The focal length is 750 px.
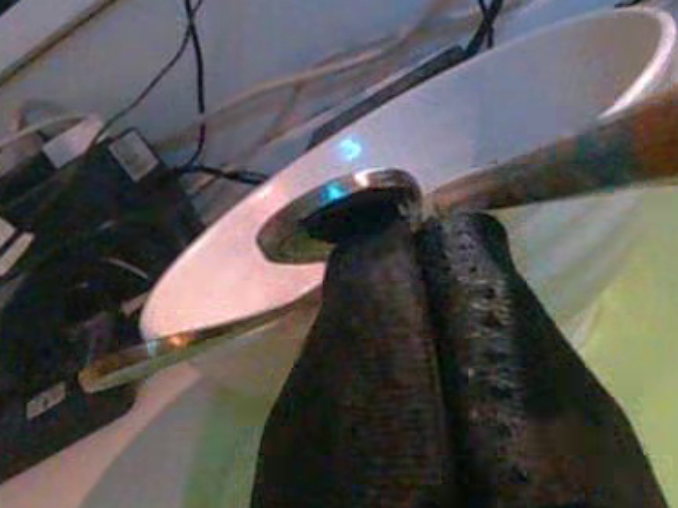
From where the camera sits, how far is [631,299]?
0.20 meters

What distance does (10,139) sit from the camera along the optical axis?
23.99 inches

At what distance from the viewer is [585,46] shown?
21.1 centimetres

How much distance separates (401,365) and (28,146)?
2.059 feet

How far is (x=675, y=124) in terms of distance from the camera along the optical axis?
0.07 meters

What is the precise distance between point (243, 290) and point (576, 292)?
12.5 centimetres

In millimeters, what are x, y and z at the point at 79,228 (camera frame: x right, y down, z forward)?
(-190, -19, 540)

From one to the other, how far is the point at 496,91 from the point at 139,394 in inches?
9.59

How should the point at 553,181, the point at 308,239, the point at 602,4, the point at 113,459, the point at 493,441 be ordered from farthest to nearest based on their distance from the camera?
the point at 602,4 > the point at 113,459 > the point at 308,239 > the point at 553,181 > the point at 493,441

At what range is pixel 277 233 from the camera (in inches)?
4.84

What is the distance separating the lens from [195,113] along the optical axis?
0.59 meters

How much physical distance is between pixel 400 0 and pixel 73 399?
33.3 centimetres

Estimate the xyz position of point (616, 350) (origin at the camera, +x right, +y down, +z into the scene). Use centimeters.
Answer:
(7.2, 2.5, 19.1)

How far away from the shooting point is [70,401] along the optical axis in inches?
14.72

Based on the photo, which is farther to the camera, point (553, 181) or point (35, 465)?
point (35, 465)

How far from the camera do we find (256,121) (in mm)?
583

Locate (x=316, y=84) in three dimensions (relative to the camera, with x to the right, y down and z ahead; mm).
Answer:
(-18, -129, 553)

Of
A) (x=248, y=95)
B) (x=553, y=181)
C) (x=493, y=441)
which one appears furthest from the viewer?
(x=248, y=95)

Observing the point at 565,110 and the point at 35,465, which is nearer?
the point at 565,110

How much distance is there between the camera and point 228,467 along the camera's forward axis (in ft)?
0.82

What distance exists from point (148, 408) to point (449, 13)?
0.33m

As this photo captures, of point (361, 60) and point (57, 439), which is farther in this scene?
point (361, 60)
